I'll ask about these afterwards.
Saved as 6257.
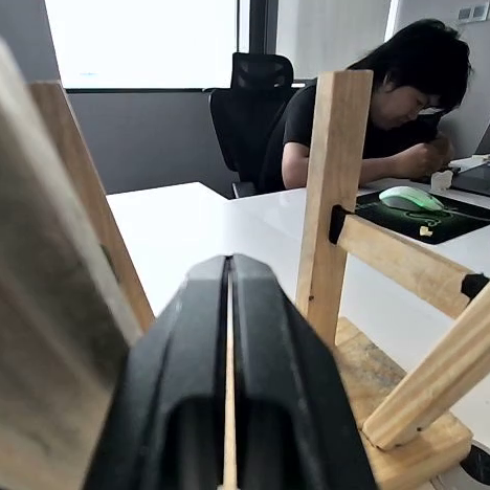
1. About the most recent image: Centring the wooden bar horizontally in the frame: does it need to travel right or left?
Left.
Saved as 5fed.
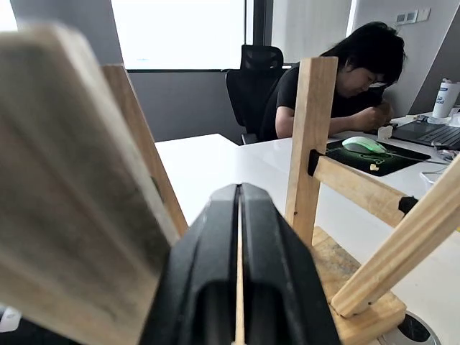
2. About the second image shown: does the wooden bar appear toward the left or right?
Right.
